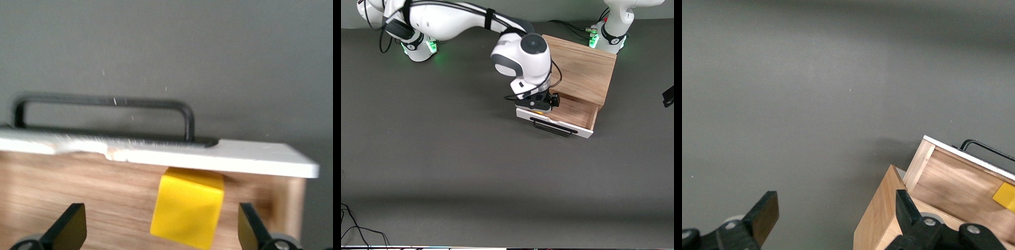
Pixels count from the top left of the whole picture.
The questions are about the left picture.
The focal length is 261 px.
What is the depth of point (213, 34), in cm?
34.1
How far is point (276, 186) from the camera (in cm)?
21.9
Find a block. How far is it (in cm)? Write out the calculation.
Pixel: (187, 207)
Endpoints: (156, 200), (220, 213)
Apparent size = sqrt((220 - 156)**2 + (213 - 200)**2) = 65 px
Real size ~ 4.9 cm
Depth = focal length * real size / apparent size = 261 * 4.9 / 65 = 19.7 cm
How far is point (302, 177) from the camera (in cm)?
18.1
